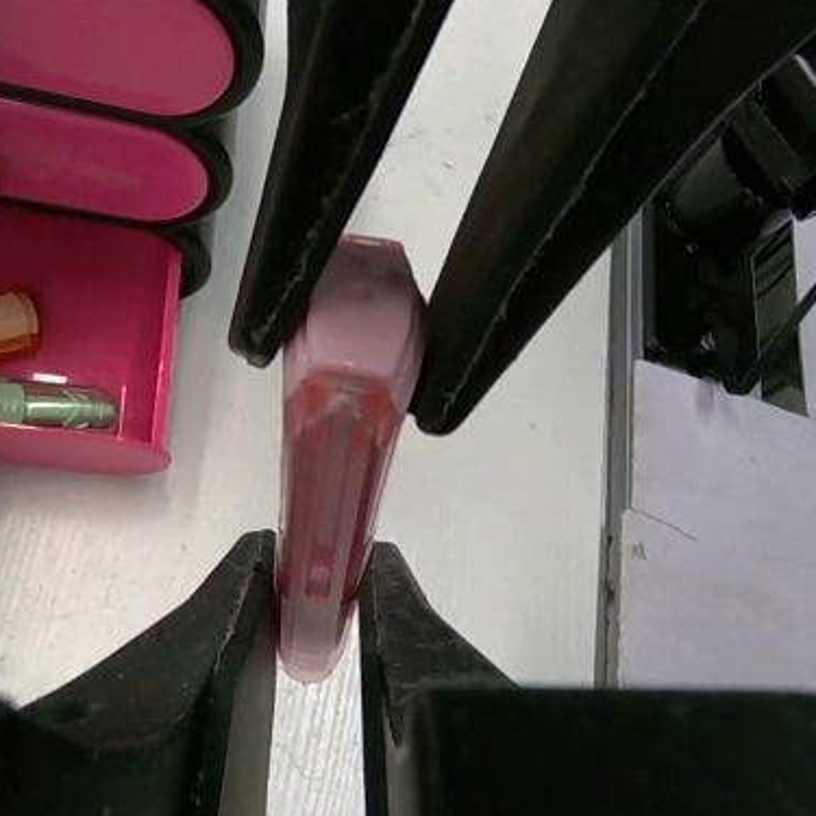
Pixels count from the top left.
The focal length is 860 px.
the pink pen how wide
1.1 cm
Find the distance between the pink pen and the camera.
8.1 cm
